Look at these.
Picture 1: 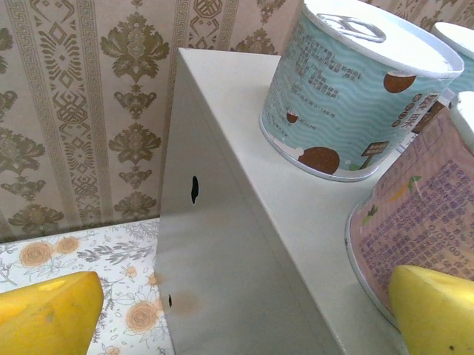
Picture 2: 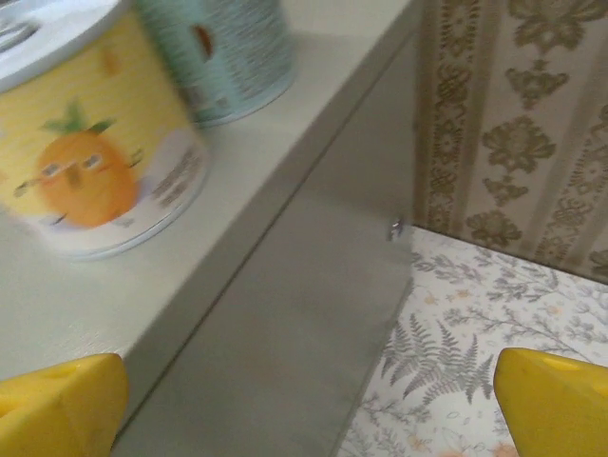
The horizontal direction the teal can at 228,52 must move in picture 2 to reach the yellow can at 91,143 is left.
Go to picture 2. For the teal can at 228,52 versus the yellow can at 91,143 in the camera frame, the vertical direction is up.
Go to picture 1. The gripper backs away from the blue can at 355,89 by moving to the left.
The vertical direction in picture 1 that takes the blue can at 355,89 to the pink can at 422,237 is down.
